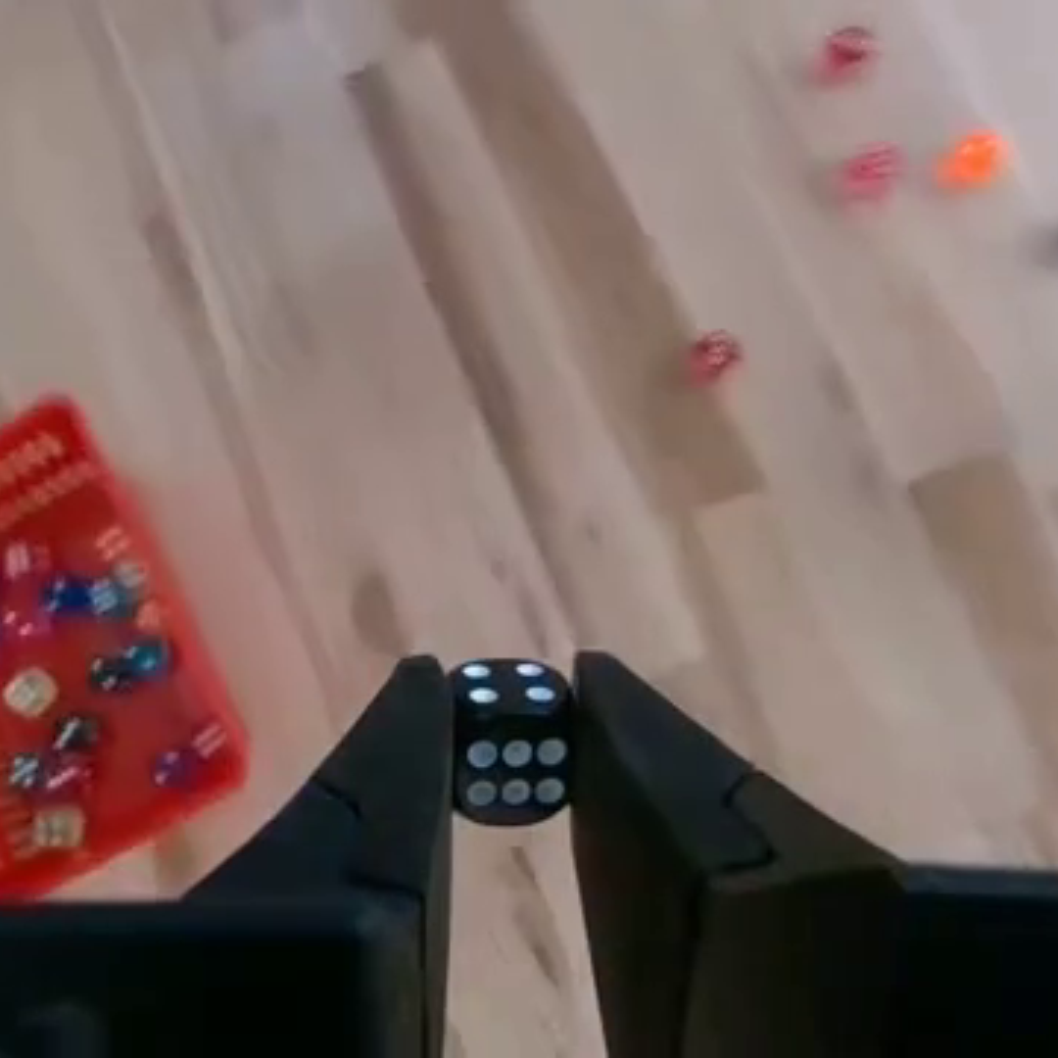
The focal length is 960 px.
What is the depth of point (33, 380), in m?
0.405
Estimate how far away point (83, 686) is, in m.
0.373
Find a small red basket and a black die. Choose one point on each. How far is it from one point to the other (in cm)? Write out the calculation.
Small red basket: pixel (22, 489), depth ≈ 36.9 cm
Black die: pixel (512, 692), depth ≈ 9.7 cm
Difference in the image plane ≈ 16.3 cm
Depth difference = 36.9 - 9.7 = 27.2 cm
Total distance = √(difference in the image plane² + depth difference²) = √(16.3² + 27.2²) = 31.7 cm
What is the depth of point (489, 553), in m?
0.365
